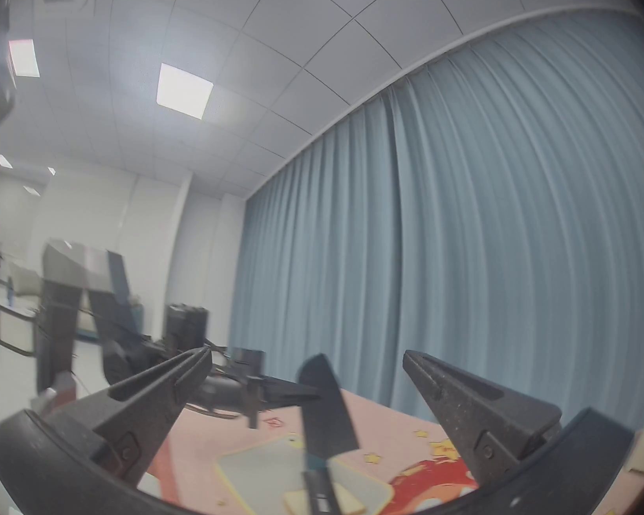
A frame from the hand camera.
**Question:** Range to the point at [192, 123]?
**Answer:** In camera coordinates, the point at [192, 123] has a depth of 1771 millimetres.

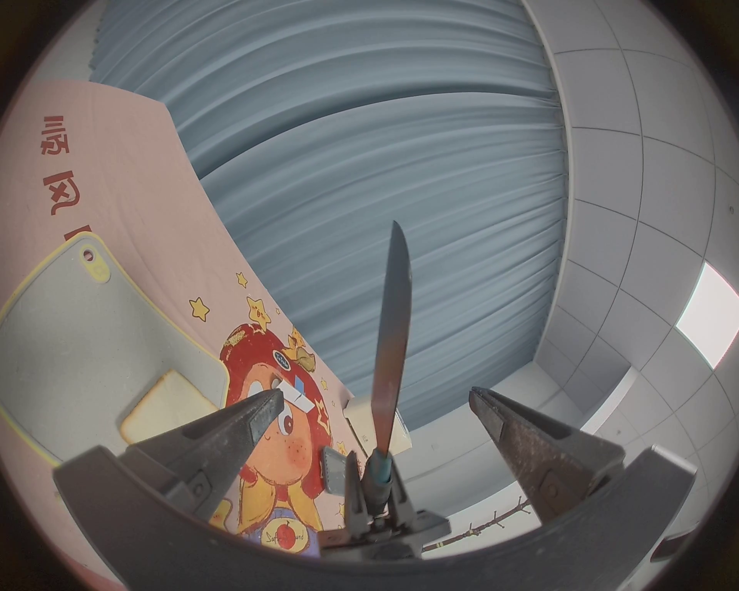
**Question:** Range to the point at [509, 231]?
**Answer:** In camera coordinates, the point at [509, 231] has a depth of 1139 millimetres.

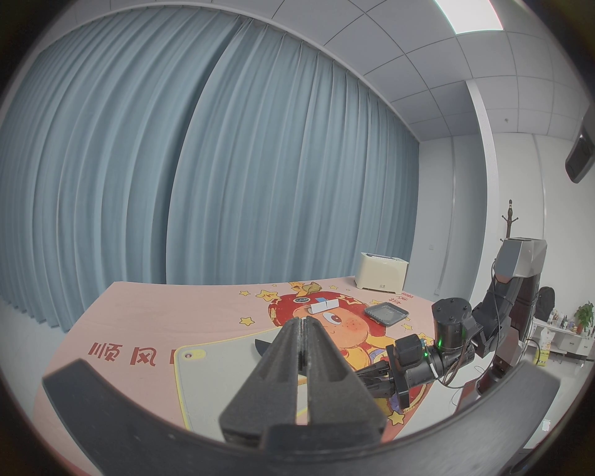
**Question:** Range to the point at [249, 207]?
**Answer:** In camera coordinates, the point at [249, 207] has a depth of 1018 millimetres.

